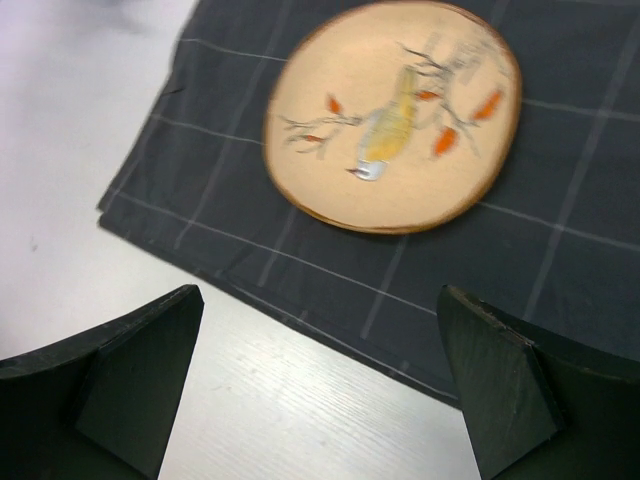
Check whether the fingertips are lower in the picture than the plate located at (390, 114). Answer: Yes.
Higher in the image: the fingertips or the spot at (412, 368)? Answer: The fingertips.
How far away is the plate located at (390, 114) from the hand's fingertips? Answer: Roughly 0.223 metres.
